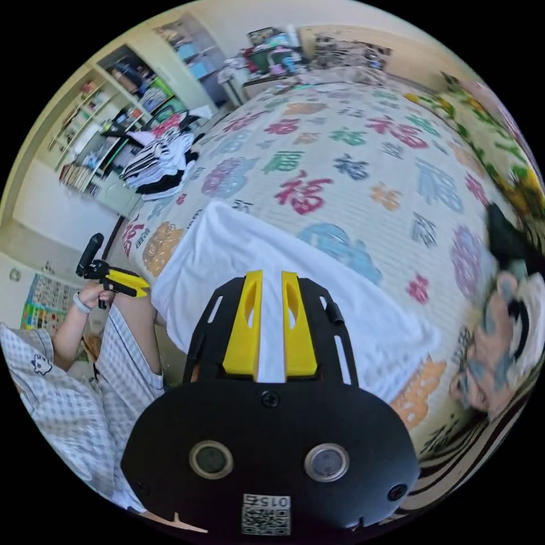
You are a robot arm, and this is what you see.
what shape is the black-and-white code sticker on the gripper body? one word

Square

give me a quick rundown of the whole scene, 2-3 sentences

A fisheye view of a bedroom, with a big bed covered in colourful Chinese characters and cartoon-like prints. A person in checked clothes at the left holds a black and yellow gripper, and a similar gripper is in the foreground. Shelves, piles of clothes and other clutter line the far side of the room.

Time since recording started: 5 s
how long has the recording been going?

5 seconds

Can you estimate how far the point at (148, 324) is from the bedspread near (340, 142)? Answer in cm.

Approx. 67.2 centimetres

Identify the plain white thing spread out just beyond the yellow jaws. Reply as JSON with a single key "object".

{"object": "white cloth"}

